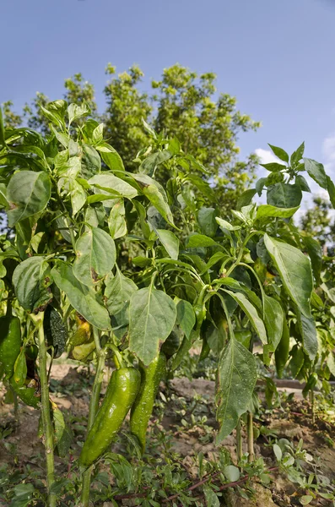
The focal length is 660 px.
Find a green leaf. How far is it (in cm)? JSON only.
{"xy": [234, 385], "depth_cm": 75.1}
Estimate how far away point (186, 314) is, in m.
0.743
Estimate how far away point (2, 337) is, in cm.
79.7
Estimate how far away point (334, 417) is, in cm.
146.9
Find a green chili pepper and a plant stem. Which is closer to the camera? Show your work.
Green chili pepper: pixel (147, 397), depth ≈ 79.9 cm
Plant stem: pixel (250, 437), depth ≈ 107.5 cm
Compare the depths: 79.9 < 107.5
Answer: green chili pepper
